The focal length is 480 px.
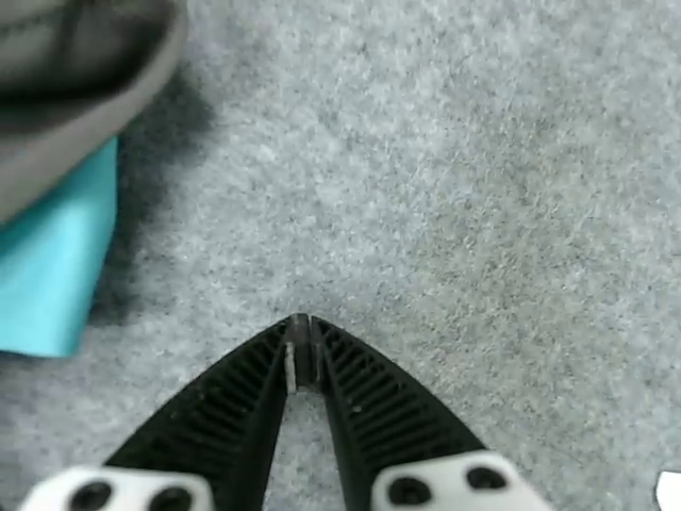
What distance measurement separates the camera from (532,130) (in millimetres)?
140

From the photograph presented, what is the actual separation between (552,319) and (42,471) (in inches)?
5.70

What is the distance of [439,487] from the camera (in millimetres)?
74

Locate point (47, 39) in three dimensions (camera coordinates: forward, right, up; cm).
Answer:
(8.3, -4.8, 3.6)

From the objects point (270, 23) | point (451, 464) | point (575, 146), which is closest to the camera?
point (451, 464)

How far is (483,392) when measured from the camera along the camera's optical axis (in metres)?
0.142

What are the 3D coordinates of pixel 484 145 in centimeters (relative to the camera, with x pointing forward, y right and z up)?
(13.7, 4.4, 2.9)

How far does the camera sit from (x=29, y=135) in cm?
9.3

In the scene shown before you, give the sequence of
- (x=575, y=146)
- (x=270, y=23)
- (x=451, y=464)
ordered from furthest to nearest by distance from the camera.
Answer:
1. (x=575, y=146)
2. (x=270, y=23)
3. (x=451, y=464)

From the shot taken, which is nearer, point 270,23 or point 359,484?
point 359,484

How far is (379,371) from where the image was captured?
106mm

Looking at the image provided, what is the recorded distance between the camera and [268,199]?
125 mm

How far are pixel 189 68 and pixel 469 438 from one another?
0.103 m

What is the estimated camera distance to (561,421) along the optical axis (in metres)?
0.149

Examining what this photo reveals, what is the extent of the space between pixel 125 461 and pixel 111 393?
4.8cm

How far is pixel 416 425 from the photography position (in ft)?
0.293

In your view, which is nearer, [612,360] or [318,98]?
[318,98]

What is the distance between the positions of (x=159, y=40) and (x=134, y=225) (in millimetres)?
45

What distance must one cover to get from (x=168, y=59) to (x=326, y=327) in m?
0.070

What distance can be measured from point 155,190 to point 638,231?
14.2 centimetres

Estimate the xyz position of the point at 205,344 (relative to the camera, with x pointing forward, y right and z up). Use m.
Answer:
(0.125, -0.031, -0.025)

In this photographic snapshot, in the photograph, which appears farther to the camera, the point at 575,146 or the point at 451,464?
the point at 575,146

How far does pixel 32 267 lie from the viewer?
0.095 metres
